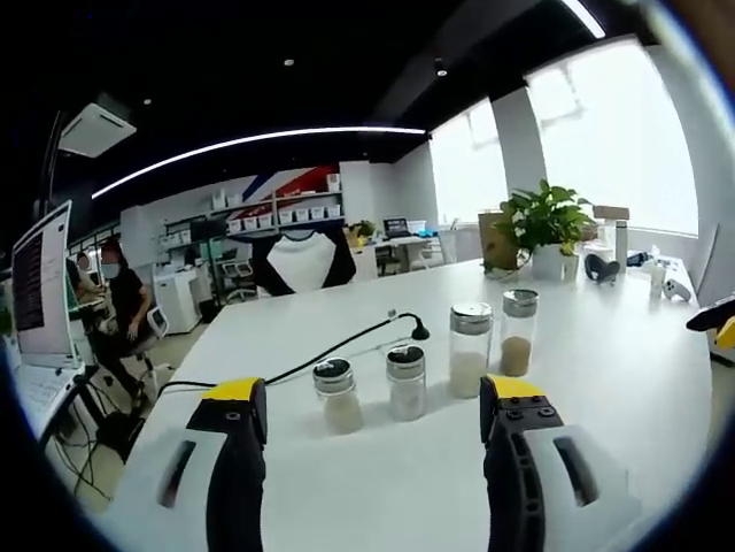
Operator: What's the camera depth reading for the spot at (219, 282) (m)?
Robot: 3.86
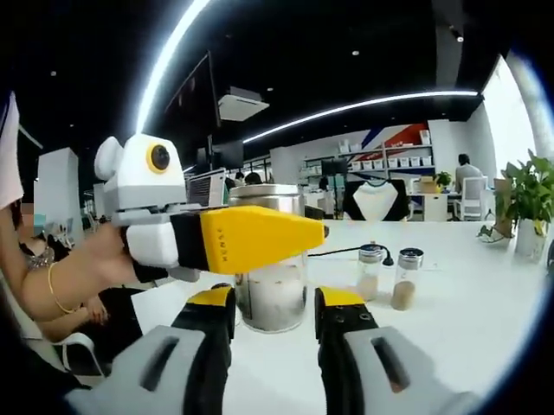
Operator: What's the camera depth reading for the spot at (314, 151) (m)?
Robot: 5.46
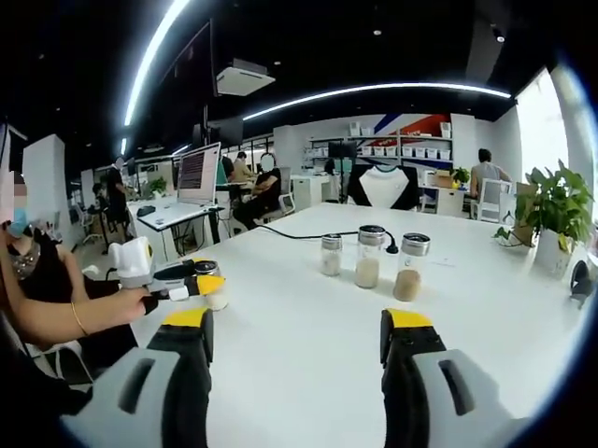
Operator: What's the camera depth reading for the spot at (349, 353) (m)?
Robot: 0.22
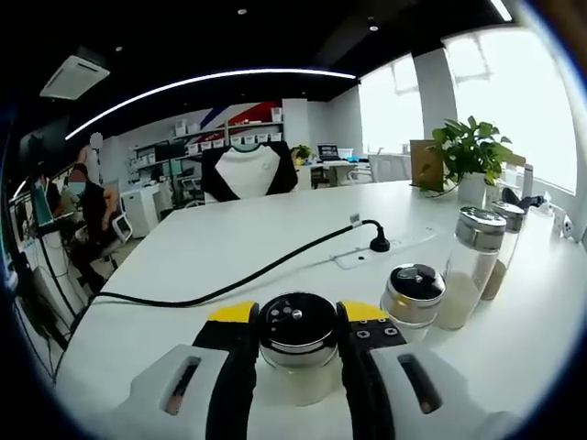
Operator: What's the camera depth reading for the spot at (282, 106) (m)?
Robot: 4.31
